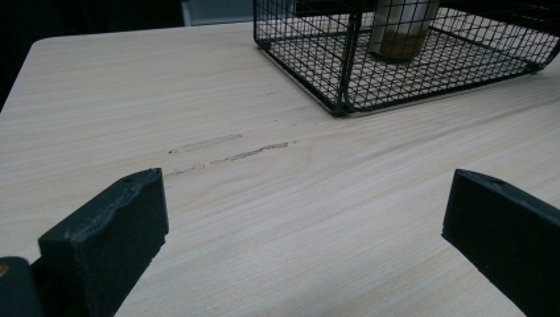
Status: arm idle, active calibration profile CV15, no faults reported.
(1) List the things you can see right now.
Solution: I can see a pale wood-grain tabletop, a black wire basket, a container inside it, and my two dark gripper fingers.
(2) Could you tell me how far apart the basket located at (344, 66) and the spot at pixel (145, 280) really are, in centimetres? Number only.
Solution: 19.5
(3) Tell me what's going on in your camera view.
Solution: My open gripper is over a light, wood-grain table with some dark scuff marks, and a black wire basket holding a container sits towards the back.
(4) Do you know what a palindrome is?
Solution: A palindrome is a word or phrase that reads the same forwards and backwards, such as "level".
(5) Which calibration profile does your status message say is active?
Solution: CV15
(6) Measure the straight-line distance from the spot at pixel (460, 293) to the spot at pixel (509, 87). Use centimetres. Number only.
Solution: 29.4
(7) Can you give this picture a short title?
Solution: Wire basket on a pale table
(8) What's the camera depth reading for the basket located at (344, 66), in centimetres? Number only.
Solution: 22.5
